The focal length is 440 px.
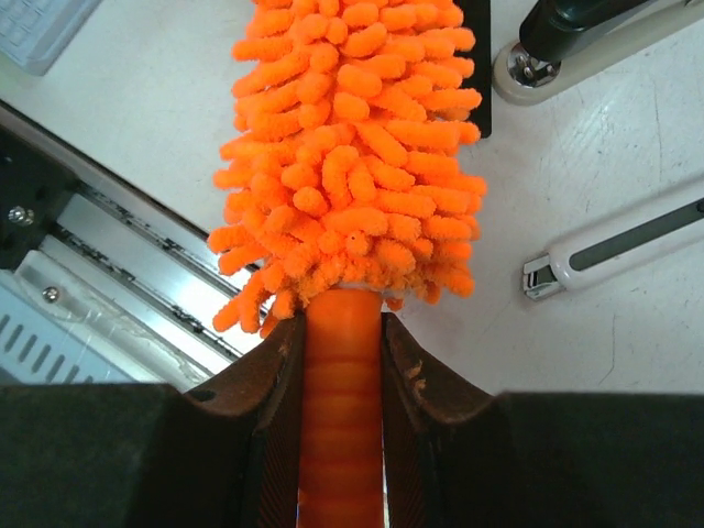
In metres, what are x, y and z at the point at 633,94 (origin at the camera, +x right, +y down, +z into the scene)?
(0.154, -0.095, 0.235)

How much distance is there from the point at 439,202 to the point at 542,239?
0.128 m

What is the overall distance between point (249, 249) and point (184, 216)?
0.141 metres

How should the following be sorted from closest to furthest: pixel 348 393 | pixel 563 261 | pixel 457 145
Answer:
1. pixel 348 393
2. pixel 457 145
3. pixel 563 261

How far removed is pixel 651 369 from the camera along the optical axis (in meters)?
0.222

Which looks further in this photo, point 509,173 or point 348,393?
point 509,173

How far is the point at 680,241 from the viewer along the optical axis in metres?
0.218

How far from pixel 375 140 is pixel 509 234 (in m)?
0.130

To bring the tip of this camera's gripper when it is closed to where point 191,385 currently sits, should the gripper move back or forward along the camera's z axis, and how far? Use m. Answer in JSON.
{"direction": "forward", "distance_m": 0.093}

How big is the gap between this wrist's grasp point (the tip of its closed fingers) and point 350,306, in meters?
0.024

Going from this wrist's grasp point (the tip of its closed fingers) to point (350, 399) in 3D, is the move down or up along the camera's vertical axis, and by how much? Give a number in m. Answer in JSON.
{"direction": "down", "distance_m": 0.018}

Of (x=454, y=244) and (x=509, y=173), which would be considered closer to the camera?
(x=454, y=244)

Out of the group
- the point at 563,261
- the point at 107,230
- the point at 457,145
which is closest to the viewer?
the point at 457,145

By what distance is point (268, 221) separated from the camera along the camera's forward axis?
0.125m

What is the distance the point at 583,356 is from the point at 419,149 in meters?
0.156

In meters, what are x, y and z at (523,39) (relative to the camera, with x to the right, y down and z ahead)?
(0.082, -0.110, 0.206)

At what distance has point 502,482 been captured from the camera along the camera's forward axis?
3.9 centimetres

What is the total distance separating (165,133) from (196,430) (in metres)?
0.257

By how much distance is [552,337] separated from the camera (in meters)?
0.228

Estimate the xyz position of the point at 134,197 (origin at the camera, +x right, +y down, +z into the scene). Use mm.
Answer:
(-130, -43, 260)

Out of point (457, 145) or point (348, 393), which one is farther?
point (457, 145)

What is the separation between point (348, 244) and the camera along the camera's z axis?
124 mm

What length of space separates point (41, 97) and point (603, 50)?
0.333m

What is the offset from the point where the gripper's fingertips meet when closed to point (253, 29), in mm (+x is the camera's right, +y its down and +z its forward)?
(-33, -103, 6)

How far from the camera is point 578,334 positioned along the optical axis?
22.7cm

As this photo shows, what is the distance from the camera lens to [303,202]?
0.125 m

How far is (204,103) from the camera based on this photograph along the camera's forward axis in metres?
0.261
